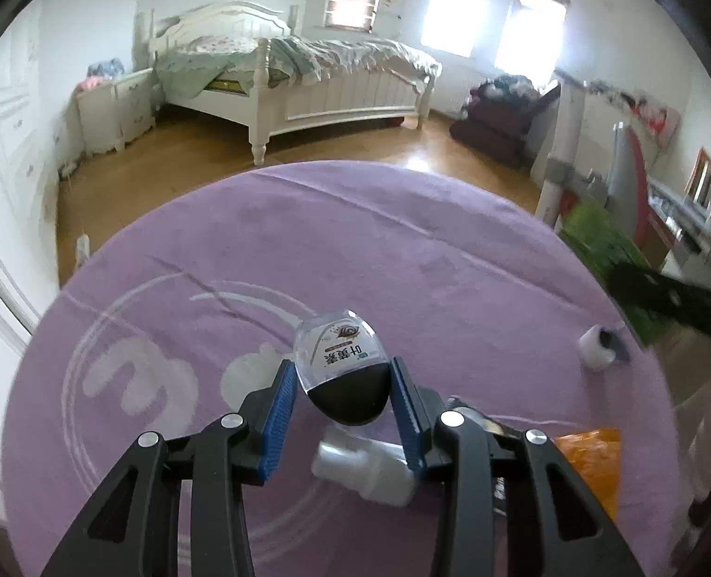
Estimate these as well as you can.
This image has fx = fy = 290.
depth margin point [558, 267] over point [218, 518] - 206 millimetres
point [502, 264] depth from viewpoint - 227 millimetres
farther item, point [500, 434] vs point [137, 115] - Point [137, 115]
point [476, 141] camera range - 2381 millimetres
measured depth of point [128, 154] - 1411 millimetres
